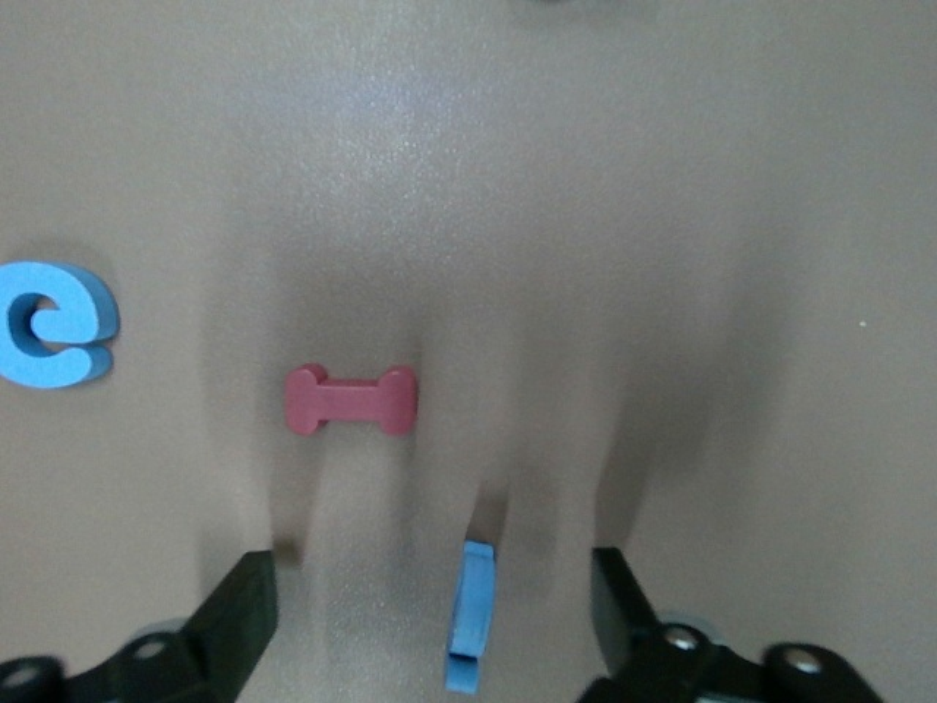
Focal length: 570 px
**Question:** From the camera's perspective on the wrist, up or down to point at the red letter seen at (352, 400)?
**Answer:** up

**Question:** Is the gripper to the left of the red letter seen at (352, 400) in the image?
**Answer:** nope

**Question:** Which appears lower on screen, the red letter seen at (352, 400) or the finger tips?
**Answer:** the finger tips

